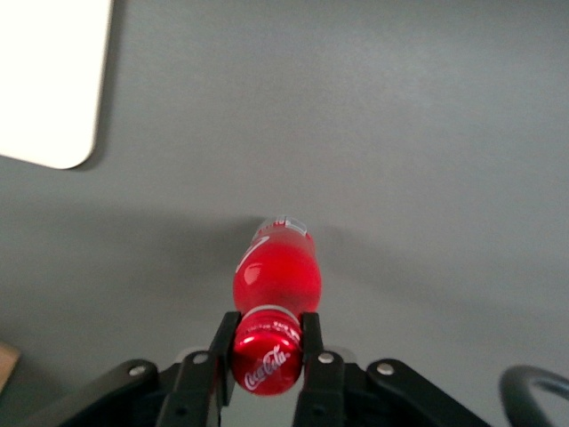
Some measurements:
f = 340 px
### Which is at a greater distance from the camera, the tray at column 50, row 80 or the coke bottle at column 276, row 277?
the tray

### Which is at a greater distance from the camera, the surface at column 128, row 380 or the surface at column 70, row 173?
the surface at column 70, row 173

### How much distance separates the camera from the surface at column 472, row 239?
about 385 millimeters

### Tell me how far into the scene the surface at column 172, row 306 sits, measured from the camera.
about 397 millimeters

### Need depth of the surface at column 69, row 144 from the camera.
about 359 millimeters

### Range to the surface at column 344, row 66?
about 351 millimeters

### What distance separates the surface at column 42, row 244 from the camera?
about 383 millimeters

